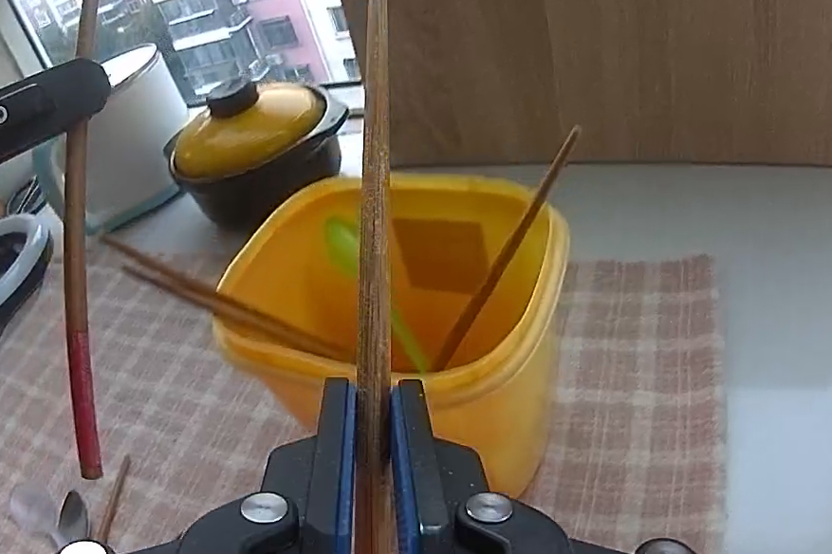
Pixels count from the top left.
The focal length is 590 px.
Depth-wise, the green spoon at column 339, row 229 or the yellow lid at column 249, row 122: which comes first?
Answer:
It looks like the green spoon is nearer.
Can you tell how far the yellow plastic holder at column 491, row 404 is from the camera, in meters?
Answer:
Approximately 0.203 meters.
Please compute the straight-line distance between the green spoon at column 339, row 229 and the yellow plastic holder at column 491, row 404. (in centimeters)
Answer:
Just about 13.6 centimeters.
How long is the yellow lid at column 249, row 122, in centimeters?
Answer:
Looks like 14.4 centimeters.
